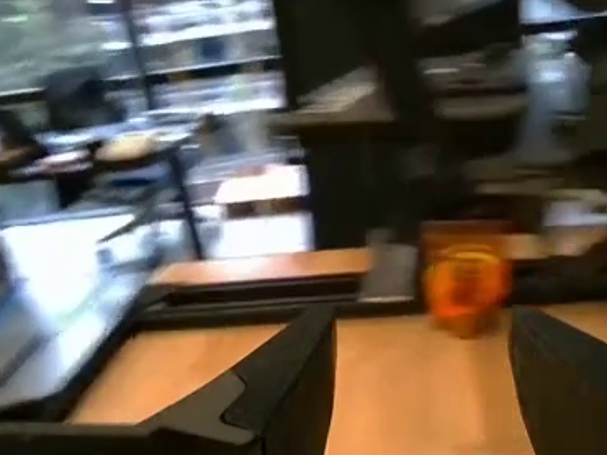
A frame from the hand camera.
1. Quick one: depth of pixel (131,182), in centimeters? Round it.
301 centimeters
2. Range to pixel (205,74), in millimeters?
3424 millimeters
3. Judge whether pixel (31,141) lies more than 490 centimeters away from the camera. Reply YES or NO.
NO
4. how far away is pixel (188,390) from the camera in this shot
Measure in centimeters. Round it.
53 centimeters
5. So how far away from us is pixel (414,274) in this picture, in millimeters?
609 millimeters
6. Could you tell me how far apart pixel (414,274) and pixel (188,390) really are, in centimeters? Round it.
28 centimeters
